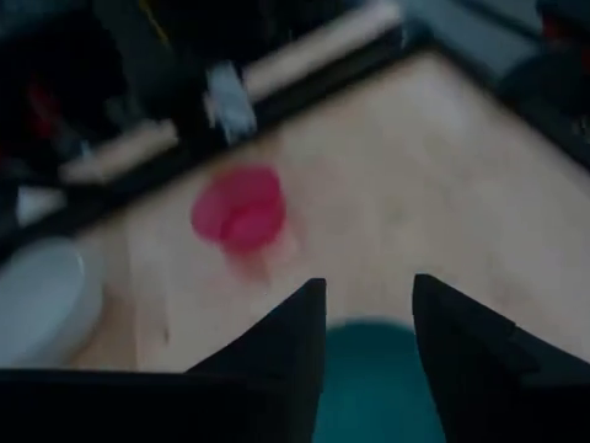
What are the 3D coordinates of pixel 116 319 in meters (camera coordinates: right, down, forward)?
(-0.209, 0.115, 0.490)

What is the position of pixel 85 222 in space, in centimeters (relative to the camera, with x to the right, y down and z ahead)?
(-30.3, 0.1, 60.8)

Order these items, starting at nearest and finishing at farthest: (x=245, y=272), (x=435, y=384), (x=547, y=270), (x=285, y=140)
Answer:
(x=435, y=384)
(x=547, y=270)
(x=245, y=272)
(x=285, y=140)

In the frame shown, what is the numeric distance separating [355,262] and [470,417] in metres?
0.35

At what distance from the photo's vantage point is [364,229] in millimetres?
442

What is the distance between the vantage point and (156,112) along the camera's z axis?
0.52 m

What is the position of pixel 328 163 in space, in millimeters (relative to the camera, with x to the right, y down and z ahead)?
(45, -75, 516)

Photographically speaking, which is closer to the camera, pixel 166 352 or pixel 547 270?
pixel 547 270

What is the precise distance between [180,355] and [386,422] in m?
0.23

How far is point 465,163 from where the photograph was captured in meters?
0.44

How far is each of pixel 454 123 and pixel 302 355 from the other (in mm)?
479

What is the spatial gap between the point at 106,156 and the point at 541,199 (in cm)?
64.0

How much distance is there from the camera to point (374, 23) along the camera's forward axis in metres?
0.64

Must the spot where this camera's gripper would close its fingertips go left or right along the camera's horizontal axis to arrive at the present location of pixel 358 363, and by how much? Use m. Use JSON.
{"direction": "right", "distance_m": 0.031}

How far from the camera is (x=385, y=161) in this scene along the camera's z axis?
1.594 feet

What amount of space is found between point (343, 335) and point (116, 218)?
0.42 metres

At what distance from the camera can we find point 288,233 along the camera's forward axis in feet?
1.56

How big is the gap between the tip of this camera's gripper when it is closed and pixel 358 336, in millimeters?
212

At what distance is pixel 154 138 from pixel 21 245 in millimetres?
245

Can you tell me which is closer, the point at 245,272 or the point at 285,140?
the point at 245,272

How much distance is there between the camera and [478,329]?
0.07m

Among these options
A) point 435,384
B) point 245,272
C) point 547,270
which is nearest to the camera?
point 435,384

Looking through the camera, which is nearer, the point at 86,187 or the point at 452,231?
the point at 452,231

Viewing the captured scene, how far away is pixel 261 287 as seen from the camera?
1.458 ft

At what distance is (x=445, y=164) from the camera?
45.3cm

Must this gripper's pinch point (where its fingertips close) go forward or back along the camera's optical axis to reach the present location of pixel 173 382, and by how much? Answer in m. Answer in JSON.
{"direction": "back", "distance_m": 0.070}

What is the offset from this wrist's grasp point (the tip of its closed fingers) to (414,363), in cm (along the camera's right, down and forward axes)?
(7.6, 9.4, 20.4)
